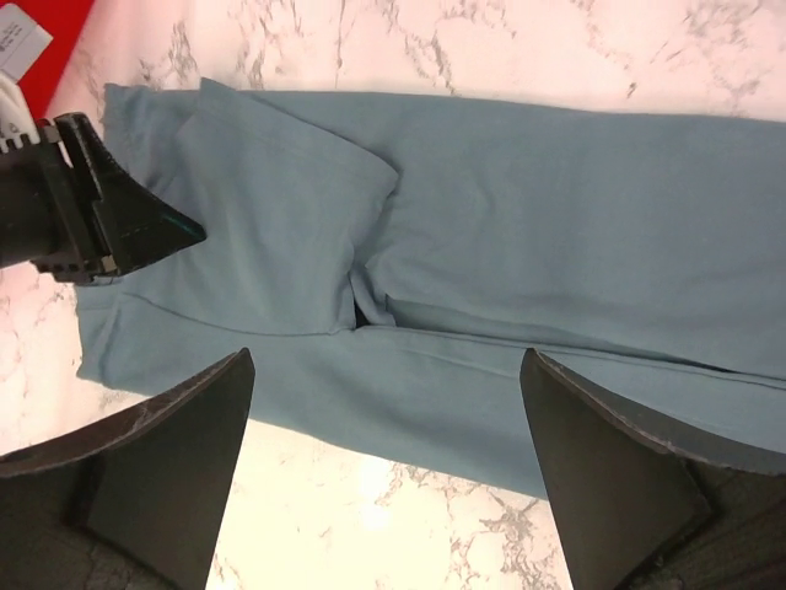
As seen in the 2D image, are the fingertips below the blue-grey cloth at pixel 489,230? yes
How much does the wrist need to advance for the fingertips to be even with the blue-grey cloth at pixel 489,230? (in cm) 16.3
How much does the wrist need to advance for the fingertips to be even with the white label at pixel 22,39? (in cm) 20.9
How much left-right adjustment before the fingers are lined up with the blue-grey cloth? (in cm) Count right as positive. 7.0
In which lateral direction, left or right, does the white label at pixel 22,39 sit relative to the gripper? left
